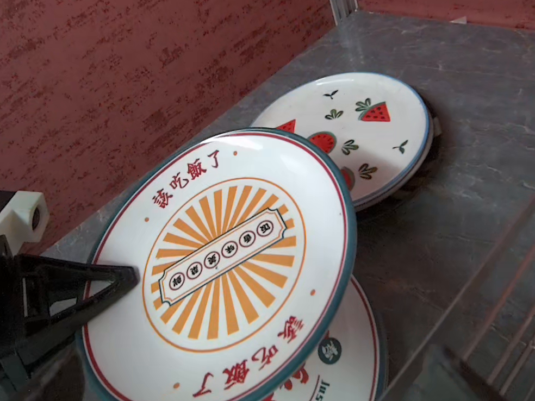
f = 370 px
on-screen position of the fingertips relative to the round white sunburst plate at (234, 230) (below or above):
below
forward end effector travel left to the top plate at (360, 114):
34 cm
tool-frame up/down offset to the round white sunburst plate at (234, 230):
down 7 cm
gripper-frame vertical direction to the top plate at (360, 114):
down
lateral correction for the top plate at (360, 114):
right
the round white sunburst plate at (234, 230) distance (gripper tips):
17 cm
